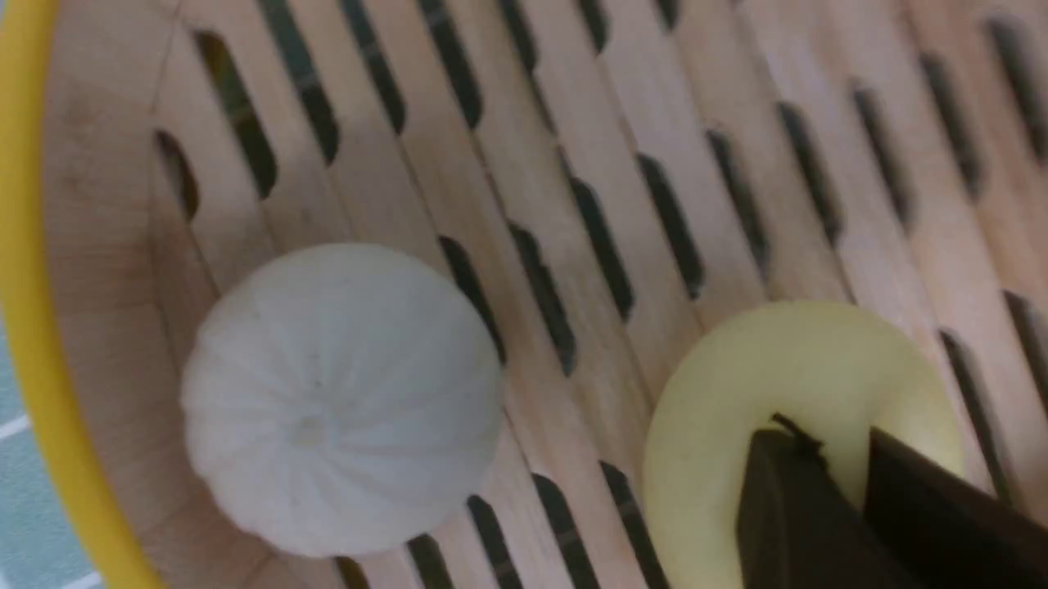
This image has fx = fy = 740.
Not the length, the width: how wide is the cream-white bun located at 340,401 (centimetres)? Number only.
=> 5
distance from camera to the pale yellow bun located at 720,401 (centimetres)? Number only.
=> 11
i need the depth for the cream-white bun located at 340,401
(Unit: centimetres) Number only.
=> 11
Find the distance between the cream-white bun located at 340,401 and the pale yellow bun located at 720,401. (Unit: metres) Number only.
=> 0.06
